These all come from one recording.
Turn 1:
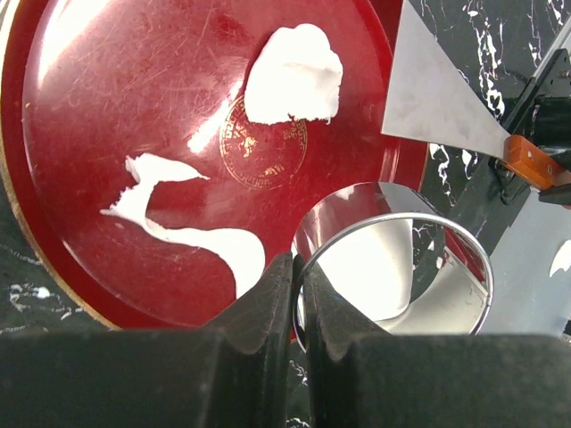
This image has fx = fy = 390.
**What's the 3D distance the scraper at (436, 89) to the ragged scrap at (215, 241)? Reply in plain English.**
The actual distance between the scraper at (436, 89) and the ragged scrap at (215, 241) is close to 17.4 cm.

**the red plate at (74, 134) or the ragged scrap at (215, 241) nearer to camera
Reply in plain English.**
Depth-wise, of the red plate at (74, 134) and the ragged scrap at (215, 241), the nearer is the red plate.

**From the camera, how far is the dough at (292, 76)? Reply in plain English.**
The distance from the camera to the dough at (292, 76) is 26.8 cm.

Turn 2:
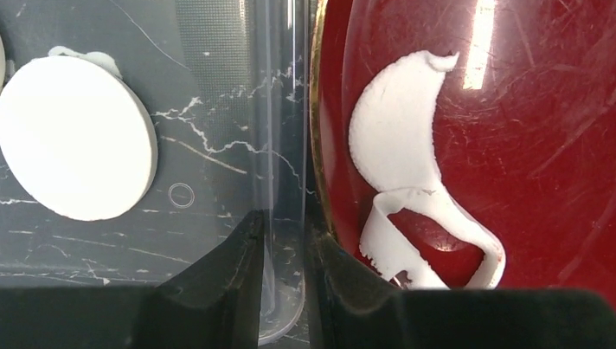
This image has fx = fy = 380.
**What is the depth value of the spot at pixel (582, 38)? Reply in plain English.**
The camera is separated from the spot at pixel (582, 38) by 12.3 cm.

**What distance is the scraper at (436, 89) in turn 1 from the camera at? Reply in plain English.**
The camera sees the scraper at (436, 89) in turn 1 at a depth of 23.6 cm.

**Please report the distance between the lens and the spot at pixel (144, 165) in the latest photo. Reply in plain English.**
The spot at pixel (144, 165) in the latest photo has a depth from the camera of 14.0 cm.

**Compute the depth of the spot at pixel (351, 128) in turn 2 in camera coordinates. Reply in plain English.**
The camera is separated from the spot at pixel (351, 128) in turn 2 by 13.2 cm.

